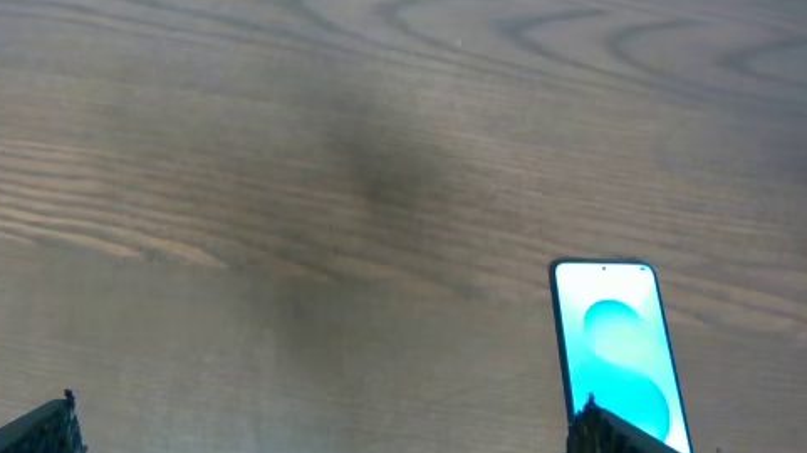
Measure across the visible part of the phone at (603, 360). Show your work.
Real size ≈ 7.8 cm
Endpoints: (561, 367), (672, 351)
Apparent size = sqrt((672 - 561)^2 + (367 - 351)^2) = 112 px
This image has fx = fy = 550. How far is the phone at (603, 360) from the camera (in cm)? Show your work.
Depth = focal length * real size / apparent size = 550 * 7.8 / 112 = 38.3 cm
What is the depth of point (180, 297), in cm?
37.3
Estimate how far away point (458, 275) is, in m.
0.389
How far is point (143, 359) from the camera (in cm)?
35.6
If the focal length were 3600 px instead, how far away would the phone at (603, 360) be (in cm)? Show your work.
Depth = focal length * real size / apparent size = 3600 * 7.8 / 112 = 250.7 cm
